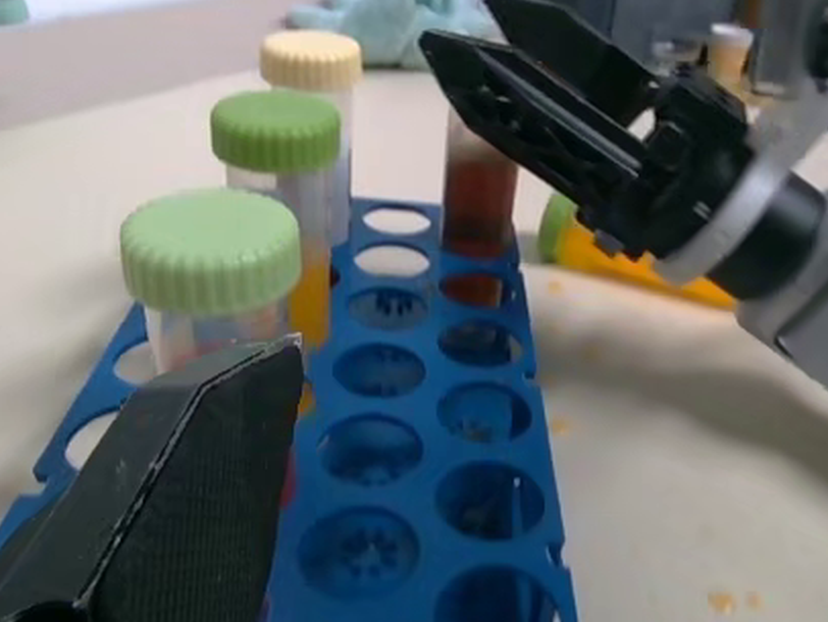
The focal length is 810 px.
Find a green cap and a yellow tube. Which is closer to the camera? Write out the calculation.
Green cap: pixel (207, 253), depth ≈ 15.2 cm
Yellow tube: pixel (567, 247), depth ≈ 39.6 cm
Depths: 15.2 < 39.6
Answer: green cap
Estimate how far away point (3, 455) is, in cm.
25.0
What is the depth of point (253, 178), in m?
0.21
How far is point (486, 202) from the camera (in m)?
0.30
